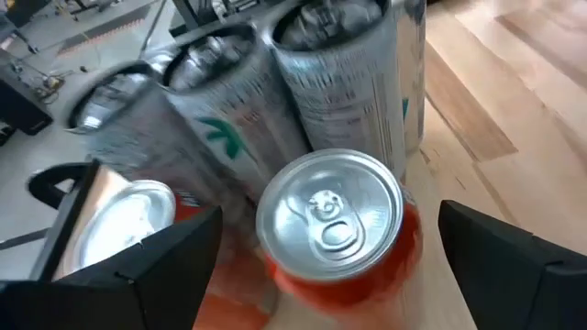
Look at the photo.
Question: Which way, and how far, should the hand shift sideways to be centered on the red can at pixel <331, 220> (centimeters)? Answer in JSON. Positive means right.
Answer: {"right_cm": 0.3}

